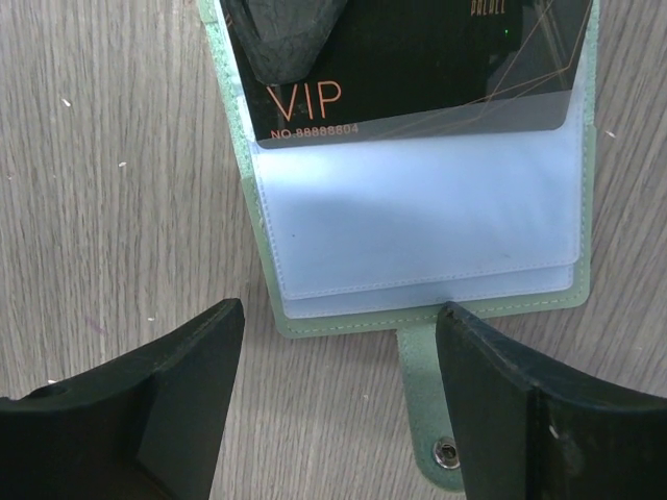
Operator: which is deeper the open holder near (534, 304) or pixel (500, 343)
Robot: The open holder near (534, 304)
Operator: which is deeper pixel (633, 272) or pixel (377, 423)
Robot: Pixel (377, 423)
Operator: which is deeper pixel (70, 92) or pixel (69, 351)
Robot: Pixel (69, 351)
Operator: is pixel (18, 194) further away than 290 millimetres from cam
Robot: No
